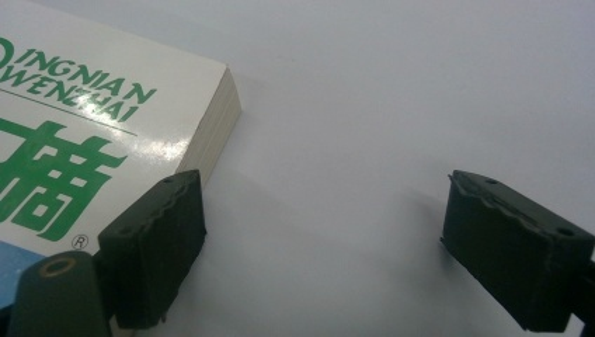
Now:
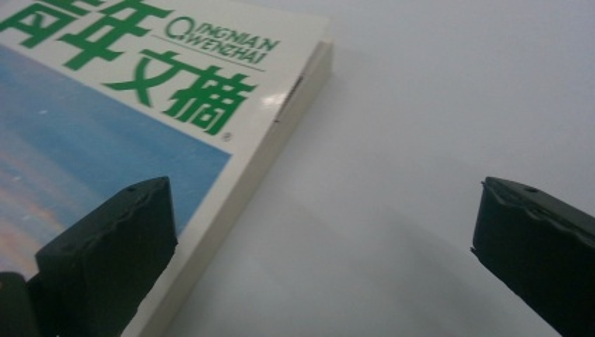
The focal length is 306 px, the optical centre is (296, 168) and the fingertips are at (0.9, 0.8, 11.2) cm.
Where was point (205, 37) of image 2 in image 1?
[34, 73]
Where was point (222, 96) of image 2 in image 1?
[68, 173]
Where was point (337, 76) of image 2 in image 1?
[247, 112]
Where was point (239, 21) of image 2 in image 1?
[88, 52]
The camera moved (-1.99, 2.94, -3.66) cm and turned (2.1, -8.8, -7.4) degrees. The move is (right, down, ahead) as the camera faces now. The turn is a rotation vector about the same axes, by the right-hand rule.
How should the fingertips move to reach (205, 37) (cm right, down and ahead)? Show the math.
Same point in image 1: (34, 73)
Lens distortion: small
Corrected for the turn = (34, 73) rotated by (-2.1, 8.8, 7.4) degrees = (120, 68)
Shift in x = 120 − 205 = -85 px
Pixels from centre = 120 − 296 = -176 px
Depth = (focal length × move right − pixels from centre × move ahead) / shift = (306 × (-1.99) − (-176) × (-3.66)) / (-85) = (-608.94 − 644.16) / (-85) = -1253.1 / (-85) = 14.7 cm
Right of the camera = (x − centre x) × depth / focal length = (205 − 296) × 14.7 / 306 = -4.4 cm
Down from the camera = (y − centre y) × depth / focal length = (37 − 168) × 14.7 / 306 = -6.3 cm
Offset = (right, down, depth) − fingertips = (-4.4, -6.3, 14.7) − (0.9, 0.8, 11.2) = (-5.3, -7.1, 3.5) cm
If I closed now, would that point be between the fingertips? no
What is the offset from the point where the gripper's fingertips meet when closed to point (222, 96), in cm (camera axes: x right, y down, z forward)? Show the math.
Same point in image 1: (68, 173)
Lens distortion: small
Corrected for the turn = (68, 173) rotated by (-2.1, 8.8, 7.4) degrees = (134, 159)
Shift in x = 134 − 222 = -88 px
Pixels from centre = 134 − 296 = -162 px
Depth = (focal length × move right − pixels from centre × move ahead) / shift = (306 × (-1.99) − (-162) × (-3.66)) / (-88) = (-608.94 − 592.92) / (-88) = -1201.86 / (-88) = 13.7 cm
Right of the camera = (x − centre x) × depth / focal length = (222 − 296) × 13.7 / 306 = -3.3 cm
Down from the camera = (y − centre y) × depth / focal length = (96 − 168) × 13.7 / 306 = -3.2 cm
Offset = (right, down, depth) − fingertips = (-3.3, -3.2, 13.7) − (0.9, 0.8, 11.2) = (-4.2, -4.0, 2.5) cm
If I closed now, would that point be between the fingertips? no
